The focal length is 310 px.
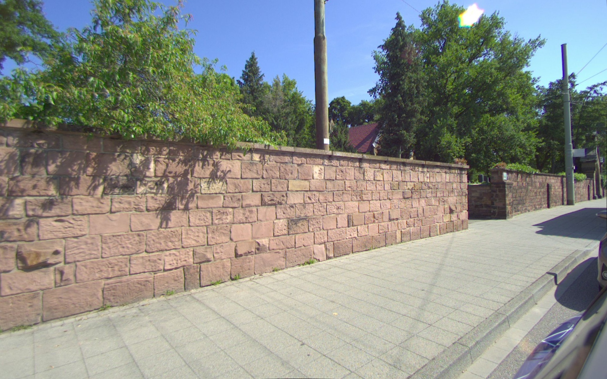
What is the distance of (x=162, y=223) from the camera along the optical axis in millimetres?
3884

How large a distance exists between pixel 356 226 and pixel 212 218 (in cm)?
309

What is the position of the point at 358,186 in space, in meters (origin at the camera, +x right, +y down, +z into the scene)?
(1.19, 0.01, 6.35)

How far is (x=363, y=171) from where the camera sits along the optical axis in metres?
6.49

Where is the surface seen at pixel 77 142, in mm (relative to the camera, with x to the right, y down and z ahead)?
(-2364, -445, 3346)

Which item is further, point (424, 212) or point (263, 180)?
point (424, 212)

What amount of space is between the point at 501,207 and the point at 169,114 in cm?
1389

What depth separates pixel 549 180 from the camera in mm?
18030

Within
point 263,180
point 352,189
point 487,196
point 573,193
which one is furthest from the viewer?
point 573,193

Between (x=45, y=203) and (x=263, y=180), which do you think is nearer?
(x=45, y=203)

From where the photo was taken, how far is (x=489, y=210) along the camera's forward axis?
13943 mm

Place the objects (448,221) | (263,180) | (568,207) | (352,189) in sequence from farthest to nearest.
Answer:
(568,207)
(448,221)
(352,189)
(263,180)

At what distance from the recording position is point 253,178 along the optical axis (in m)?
4.76

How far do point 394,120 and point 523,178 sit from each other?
23.0ft

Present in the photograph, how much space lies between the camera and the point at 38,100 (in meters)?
3.04

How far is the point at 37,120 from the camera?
120 inches

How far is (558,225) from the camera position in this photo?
10.7 metres

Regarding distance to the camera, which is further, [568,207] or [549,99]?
[549,99]

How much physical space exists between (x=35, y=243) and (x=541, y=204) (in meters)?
20.9

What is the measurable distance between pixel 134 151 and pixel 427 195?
23.0ft

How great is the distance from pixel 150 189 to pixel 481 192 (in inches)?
565

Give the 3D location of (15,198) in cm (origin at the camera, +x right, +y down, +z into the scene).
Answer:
(-274, 12, 303)

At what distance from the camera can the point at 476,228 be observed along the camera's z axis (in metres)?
9.87
